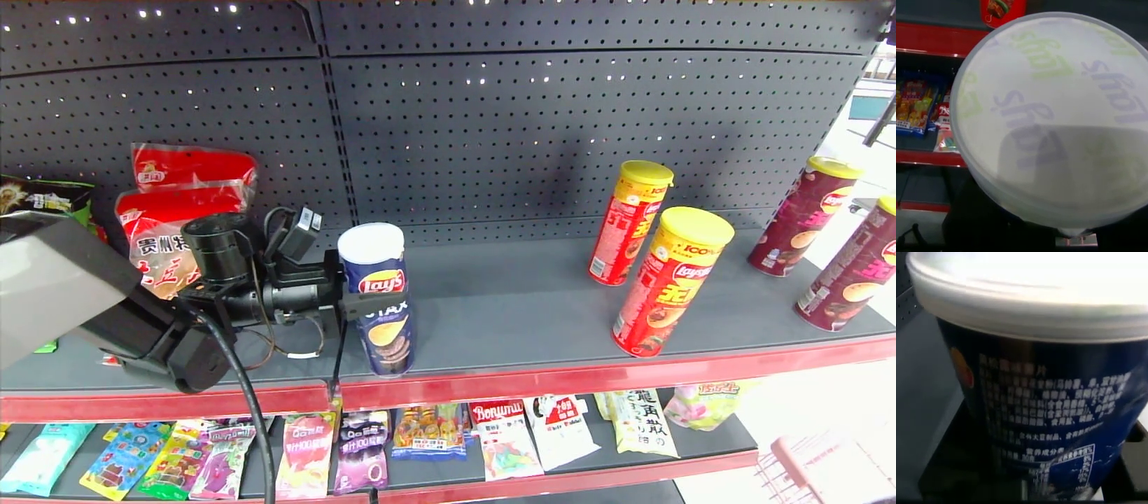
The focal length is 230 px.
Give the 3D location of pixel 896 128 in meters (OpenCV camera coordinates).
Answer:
(-0.370, 0.007, 0.687)

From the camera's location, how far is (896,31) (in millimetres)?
324

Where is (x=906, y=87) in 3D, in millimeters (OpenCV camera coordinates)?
(-376, -125, 756)

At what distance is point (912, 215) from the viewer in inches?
39.94

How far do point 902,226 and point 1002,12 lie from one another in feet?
3.377

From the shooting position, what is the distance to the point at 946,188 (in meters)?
1.015

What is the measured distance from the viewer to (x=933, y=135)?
0.703m

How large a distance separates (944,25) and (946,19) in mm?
16

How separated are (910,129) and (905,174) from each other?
17.44 inches

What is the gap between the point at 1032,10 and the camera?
36.9 cm

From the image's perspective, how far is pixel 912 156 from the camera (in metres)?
0.687

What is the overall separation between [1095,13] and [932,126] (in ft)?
1.821

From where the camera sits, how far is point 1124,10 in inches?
15.86

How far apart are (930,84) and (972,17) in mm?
494

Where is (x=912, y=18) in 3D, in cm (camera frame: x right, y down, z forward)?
(-15.6, -15.3, 32.8)

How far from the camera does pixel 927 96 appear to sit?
75.1 cm

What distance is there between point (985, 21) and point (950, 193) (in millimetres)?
856

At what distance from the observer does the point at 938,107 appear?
0.739 metres
